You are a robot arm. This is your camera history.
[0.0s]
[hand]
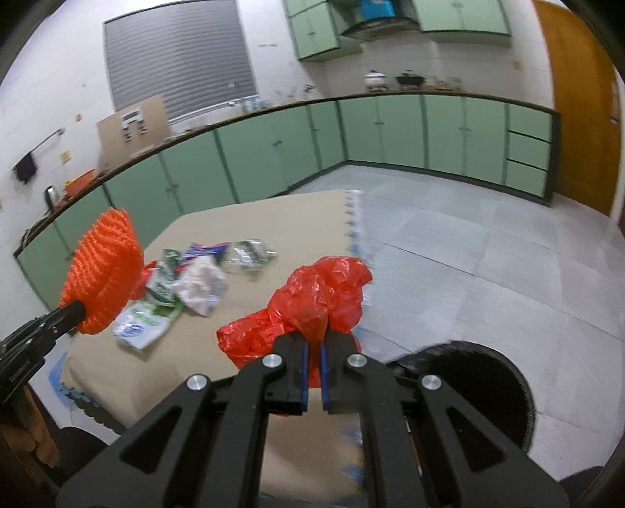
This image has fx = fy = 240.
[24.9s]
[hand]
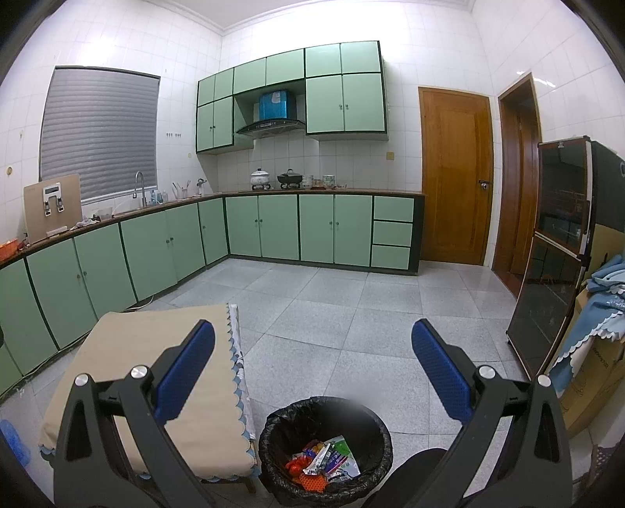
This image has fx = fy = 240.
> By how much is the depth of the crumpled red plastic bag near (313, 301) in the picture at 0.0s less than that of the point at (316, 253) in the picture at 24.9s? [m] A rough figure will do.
2.3 m
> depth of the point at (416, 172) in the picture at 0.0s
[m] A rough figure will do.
2.0 m
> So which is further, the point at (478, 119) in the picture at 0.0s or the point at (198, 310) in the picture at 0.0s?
The point at (478, 119) in the picture at 0.0s
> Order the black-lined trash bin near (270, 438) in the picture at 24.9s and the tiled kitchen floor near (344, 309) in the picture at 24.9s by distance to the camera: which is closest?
The black-lined trash bin
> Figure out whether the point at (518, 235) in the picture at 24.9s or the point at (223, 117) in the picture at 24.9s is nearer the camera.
The point at (518, 235) in the picture at 24.9s
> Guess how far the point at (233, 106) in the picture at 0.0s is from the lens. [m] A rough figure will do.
1.8 m
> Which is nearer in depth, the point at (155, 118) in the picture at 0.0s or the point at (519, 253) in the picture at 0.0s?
The point at (519, 253) in the picture at 0.0s
